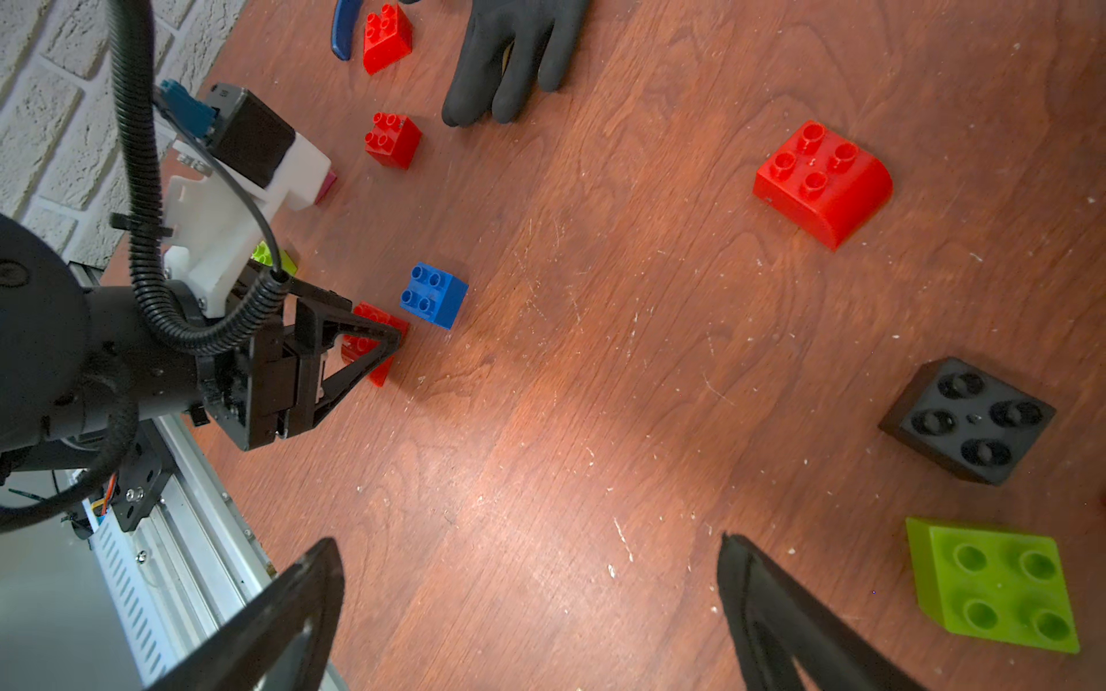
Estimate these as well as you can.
> When you look at this photo, can you tell me which of the two, the rounded red brick at pixel (822, 179) or the blue brick at pixel (434, 294), is positioned farther away from the camera that took it?
blue brick
> What's the distance between the black brick at pixel (969, 419) and the blue brick at pixel (434, 294)? (Unit: cm)
25.2
> How much is the width of the blue brick at pixel (434, 294)? (Unit: cm)
3.7
